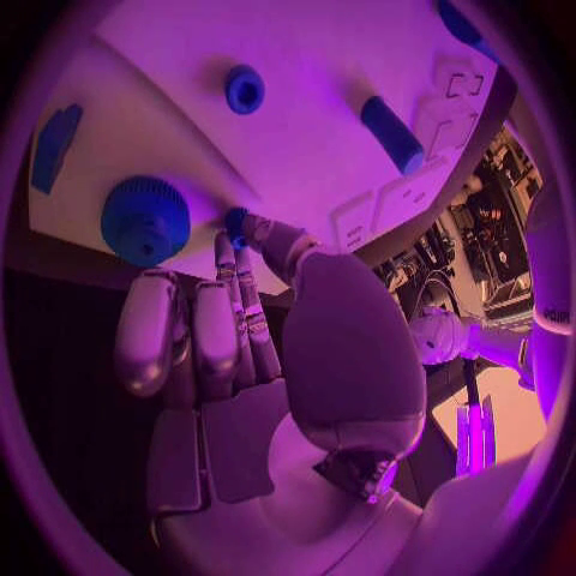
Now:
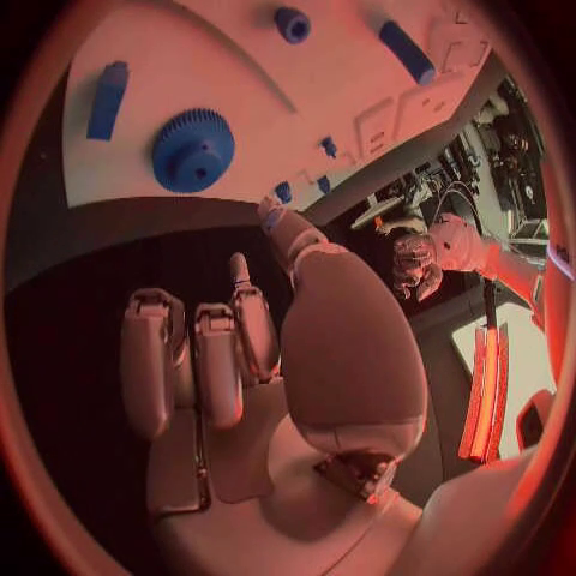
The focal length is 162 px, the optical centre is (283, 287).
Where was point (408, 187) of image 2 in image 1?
[385, 274]
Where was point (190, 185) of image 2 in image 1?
[137, 259]
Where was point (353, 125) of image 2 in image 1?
[328, 219]
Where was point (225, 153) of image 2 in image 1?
[174, 233]
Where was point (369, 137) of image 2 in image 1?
[345, 232]
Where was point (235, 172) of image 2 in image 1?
[197, 251]
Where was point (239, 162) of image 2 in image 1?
[201, 242]
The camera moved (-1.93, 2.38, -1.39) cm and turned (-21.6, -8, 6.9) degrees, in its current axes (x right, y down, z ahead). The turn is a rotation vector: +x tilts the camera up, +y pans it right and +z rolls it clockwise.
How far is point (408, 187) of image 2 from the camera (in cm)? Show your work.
Same point in image 1: (385, 274)
Lens distortion: too large to triangulate
Depth by eye ≈ 105.5 cm
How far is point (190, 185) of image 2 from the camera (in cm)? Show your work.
Same point in image 1: (137, 259)
Lens distortion: too large to triangulate
Depth by eye ≈ 9.6 cm
